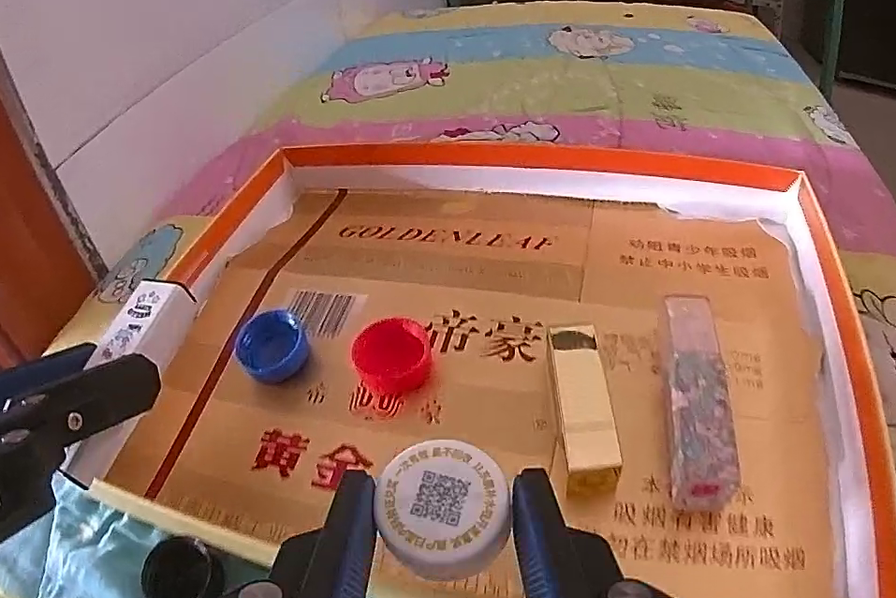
Determine the physical width of the blue cap at 273,348. Use a full sentence. The width across the blue cap at 273,348 works out to 1.2 inches.
How far is the white cap at 440,496 from me, looking through this camera? Use a full sentence. The estimated depth of the white cap at 440,496 from the camera is 4.6 inches.
Camera-to-gold box at 580,391 range? Use a full sentence. In camera coordinates, the gold box at 580,391 has a depth of 7.4 inches.
